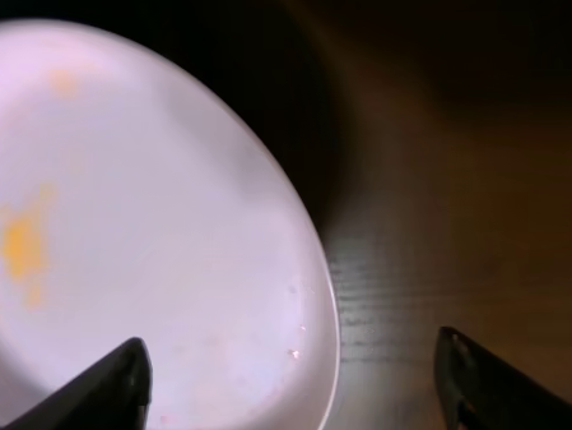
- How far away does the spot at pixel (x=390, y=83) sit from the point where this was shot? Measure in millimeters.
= 140
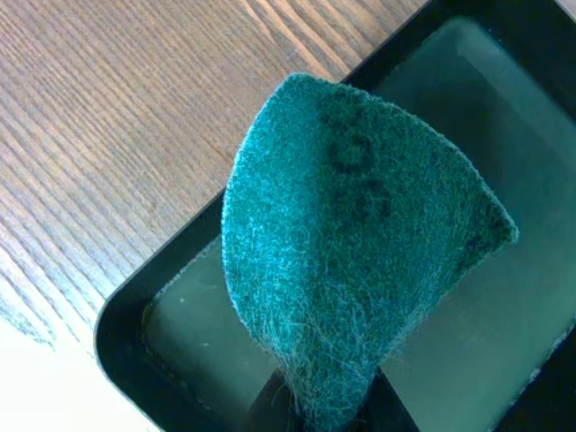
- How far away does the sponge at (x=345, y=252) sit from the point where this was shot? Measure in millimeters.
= 72
